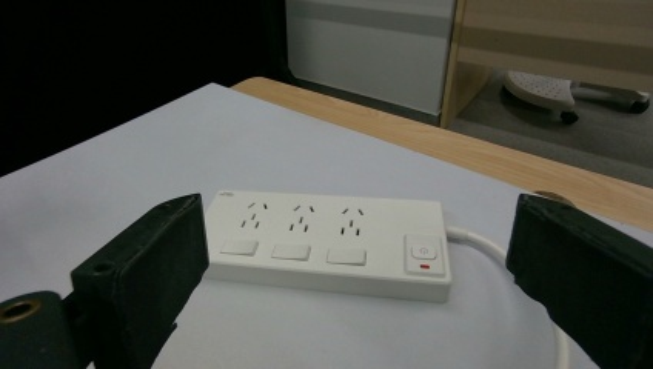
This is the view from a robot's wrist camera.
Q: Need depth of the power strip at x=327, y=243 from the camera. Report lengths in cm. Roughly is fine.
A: 27 centimetres
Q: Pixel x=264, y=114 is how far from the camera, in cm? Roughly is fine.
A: 50 centimetres
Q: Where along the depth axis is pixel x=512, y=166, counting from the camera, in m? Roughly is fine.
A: 0.39 metres
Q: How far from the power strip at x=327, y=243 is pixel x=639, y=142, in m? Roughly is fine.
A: 1.71 metres
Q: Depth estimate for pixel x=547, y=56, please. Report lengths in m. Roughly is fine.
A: 1.18 metres
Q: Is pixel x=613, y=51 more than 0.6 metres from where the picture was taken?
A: yes
